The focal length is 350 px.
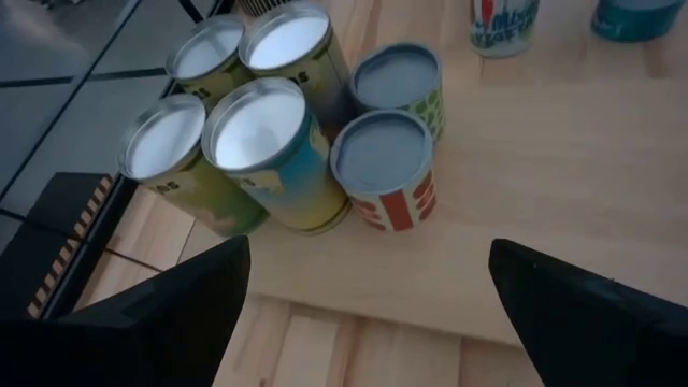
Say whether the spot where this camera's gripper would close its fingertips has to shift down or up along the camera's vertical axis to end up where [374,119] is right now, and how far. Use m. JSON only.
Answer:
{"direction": "up", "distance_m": 0.070}

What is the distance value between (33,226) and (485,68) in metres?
0.536

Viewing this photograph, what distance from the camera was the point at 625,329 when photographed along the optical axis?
6.3cm

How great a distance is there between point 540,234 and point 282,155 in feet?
0.547

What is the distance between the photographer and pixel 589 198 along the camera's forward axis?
221 millimetres

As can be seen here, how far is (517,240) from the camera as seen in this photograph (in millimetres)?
221

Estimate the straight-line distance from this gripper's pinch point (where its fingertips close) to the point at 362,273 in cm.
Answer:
13.5

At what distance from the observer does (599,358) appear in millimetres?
68

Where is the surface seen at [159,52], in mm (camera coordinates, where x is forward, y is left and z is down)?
(2371, 1282, -996)

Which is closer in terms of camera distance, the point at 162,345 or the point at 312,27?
the point at 162,345

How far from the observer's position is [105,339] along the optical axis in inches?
1.96

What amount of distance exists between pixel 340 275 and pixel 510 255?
16.0 cm

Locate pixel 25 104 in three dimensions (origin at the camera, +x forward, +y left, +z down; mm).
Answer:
(2543, 2369, -681)

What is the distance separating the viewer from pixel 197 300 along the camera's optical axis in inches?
2.93

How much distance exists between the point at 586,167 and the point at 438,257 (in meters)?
0.117

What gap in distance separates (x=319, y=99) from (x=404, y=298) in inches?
5.83

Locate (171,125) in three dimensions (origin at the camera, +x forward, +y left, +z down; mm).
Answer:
(223, 112, -46)

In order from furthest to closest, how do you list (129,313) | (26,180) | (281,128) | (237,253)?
(26,180) > (281,128) > (237,253) > (129,313)

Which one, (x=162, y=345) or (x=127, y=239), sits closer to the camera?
(x=162, y=345)

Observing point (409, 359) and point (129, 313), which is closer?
point (129, 313)

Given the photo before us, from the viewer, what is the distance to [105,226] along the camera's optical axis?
0.382 meters

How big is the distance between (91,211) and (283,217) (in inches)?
11.07

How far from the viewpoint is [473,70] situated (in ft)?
1.141

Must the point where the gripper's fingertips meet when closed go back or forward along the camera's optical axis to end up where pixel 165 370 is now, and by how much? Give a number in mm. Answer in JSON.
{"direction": "back", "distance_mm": 46}

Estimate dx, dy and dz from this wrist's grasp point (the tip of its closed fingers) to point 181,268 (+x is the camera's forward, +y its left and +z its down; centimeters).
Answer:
(-2.9, 4.8, -0.3)

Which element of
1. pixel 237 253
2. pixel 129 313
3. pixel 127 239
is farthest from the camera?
pixel 127 239

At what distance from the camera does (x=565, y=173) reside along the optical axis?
23.3 cm
